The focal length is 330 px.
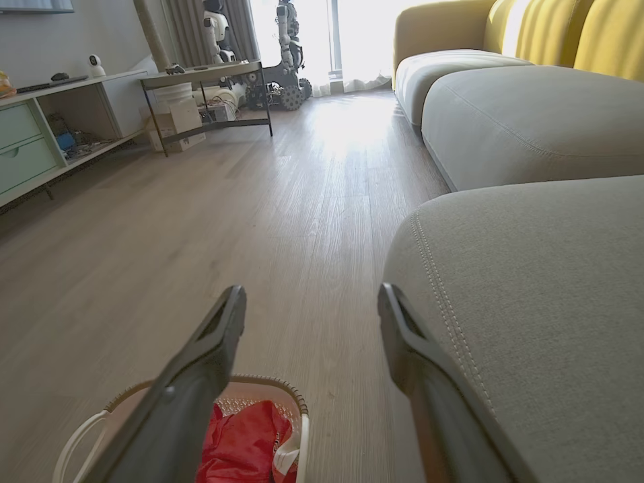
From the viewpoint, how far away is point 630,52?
41.90 inches

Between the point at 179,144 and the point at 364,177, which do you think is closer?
the point at 364,177

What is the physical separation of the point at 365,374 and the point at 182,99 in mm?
2305

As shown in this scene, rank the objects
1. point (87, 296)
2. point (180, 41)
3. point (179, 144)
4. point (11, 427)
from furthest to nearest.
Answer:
point (180, 41) → point (179, 144) → point (87, 296) → point (11, 427)

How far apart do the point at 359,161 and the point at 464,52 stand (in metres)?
0.982

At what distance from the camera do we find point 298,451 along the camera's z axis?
16.19 inches

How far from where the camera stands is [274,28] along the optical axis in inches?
126.56

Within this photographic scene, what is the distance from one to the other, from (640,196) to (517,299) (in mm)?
251

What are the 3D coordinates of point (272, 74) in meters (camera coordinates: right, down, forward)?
(-0.468, -1.588, 3.162)

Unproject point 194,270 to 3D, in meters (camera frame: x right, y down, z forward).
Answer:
(-0.394, 0.090, 1.025)

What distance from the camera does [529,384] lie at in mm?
239

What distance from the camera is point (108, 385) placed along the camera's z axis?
27.08 inches

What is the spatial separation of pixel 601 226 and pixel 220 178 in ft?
5.304

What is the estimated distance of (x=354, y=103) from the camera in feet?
9.989

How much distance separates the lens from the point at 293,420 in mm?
458

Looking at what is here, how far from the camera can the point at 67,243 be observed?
4.212ft

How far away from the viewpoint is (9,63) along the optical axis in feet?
5.439

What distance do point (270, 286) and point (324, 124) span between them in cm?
184.8

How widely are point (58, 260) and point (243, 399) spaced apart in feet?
3.659

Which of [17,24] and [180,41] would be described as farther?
[180,41]

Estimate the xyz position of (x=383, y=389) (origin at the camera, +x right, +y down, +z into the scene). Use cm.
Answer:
(11.4, 27.4, 62.7)

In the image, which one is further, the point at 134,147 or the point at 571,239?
the point at 134,147

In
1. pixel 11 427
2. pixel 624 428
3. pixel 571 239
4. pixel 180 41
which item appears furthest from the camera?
pixel 180 41
